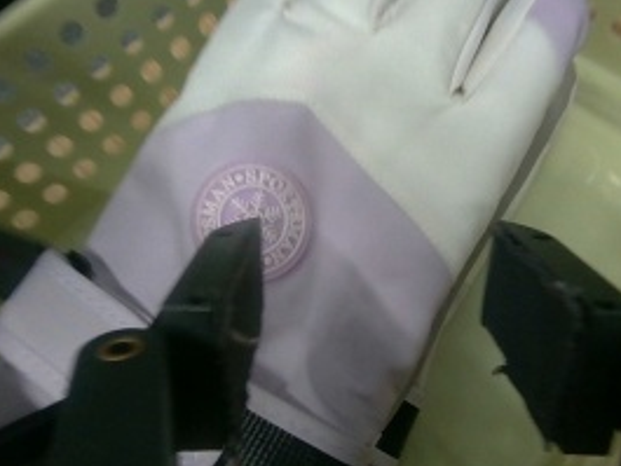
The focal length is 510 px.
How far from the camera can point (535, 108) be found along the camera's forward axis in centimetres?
13.3

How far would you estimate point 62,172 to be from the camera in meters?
0.203

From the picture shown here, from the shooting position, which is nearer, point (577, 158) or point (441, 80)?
point (441, 80)

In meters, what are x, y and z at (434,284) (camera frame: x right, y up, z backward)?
(0.029, -0.012, -0.116)

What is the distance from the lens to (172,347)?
0.226 feet

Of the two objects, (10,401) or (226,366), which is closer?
(226,366)

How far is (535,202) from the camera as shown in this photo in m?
0.182

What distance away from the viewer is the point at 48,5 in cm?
16.2

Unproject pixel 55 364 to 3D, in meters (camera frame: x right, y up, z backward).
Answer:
(-0.062, -0.032, -0.125)

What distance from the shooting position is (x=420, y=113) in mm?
132

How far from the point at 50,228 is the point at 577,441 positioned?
0.207 m

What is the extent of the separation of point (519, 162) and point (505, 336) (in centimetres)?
5.7

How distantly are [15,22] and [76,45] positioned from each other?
20mm

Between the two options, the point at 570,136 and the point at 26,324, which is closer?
the point at 26,324

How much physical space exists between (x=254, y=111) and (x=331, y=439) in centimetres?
8.4

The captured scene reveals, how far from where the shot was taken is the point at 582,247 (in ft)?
0.564

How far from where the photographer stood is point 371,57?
13.8cm
